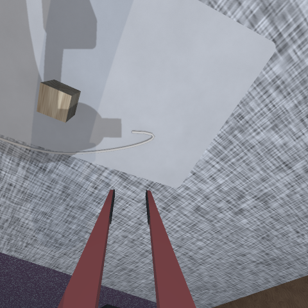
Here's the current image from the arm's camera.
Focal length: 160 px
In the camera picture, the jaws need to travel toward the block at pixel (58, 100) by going up.
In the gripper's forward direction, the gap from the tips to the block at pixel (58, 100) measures 4.5 in.
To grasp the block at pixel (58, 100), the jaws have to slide left.
